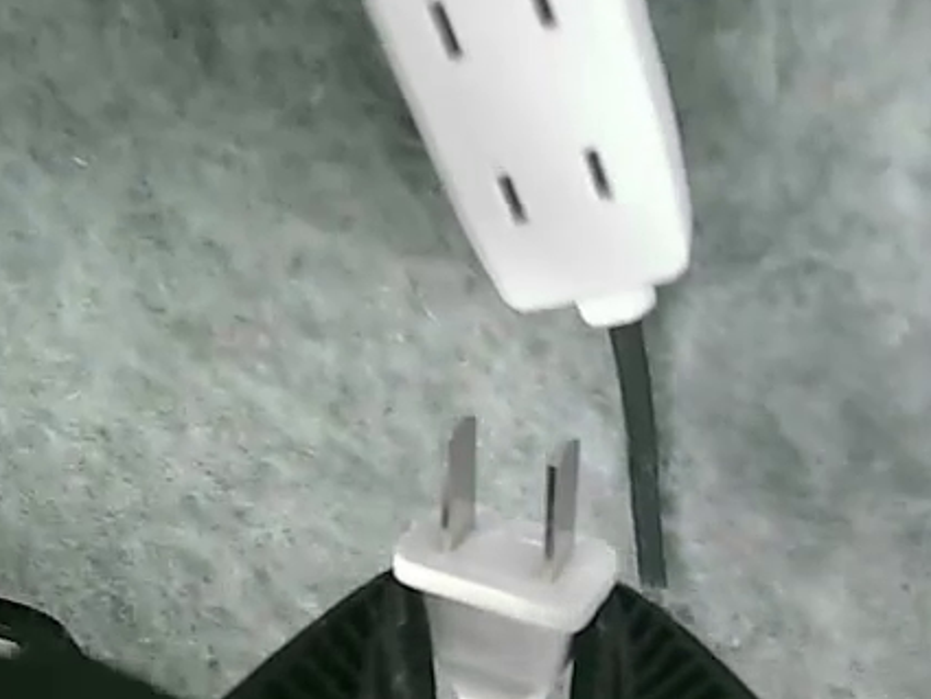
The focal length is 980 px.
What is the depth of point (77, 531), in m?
0.208
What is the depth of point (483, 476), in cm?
18.1
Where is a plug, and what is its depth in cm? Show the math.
Position in the image: (504, 568)
Edge pixels: (393, 563), (570, 640)
Apparent size = √((570 - 393)² + (640 - 563)²) = 193 px
Physical size ≈ 2.2 cm
Depth = focal length · physical size / apparent size = 980 · 2.2 / 193 = 11.2 cm
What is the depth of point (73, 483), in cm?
20.0
